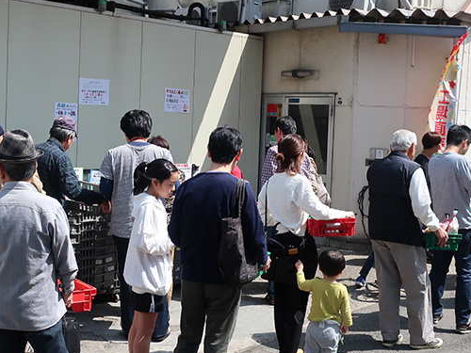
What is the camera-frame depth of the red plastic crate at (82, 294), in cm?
457.0
